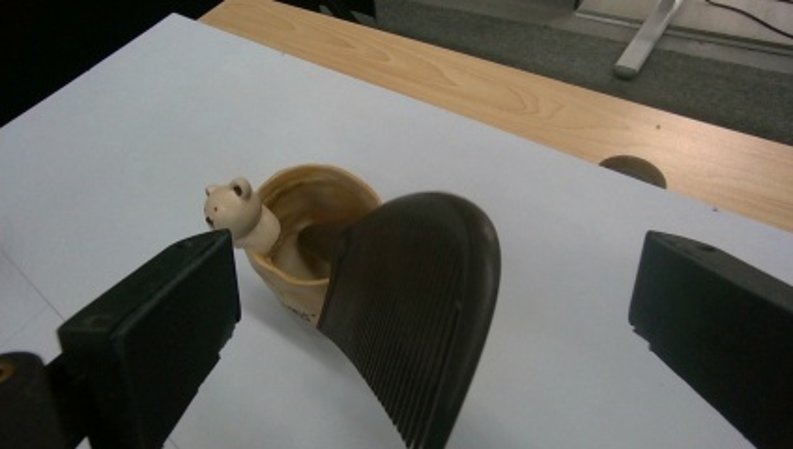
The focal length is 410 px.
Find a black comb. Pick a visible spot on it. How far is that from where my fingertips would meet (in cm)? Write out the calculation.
Where the fingertips would meet: at (427, 247), depth: about 11.2 cm
Black comb: at (408, 307), depth: about 9.2 cm
Forward = object depth - fingertip depth = 9.2 - 11.2 = -2.0 cm
Right of the fingertips: about -0.6 cm
Down from the fingertips: about 1.2 cm
Distance = sqrt(forward^2 + right^2 + down^2) = sqrt((-2.0)^2 + (-0.6)^2 + 1.2^2) = 2.4 cm
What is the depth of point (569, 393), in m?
0.21
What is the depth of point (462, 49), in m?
1.46
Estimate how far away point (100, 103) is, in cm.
41.7
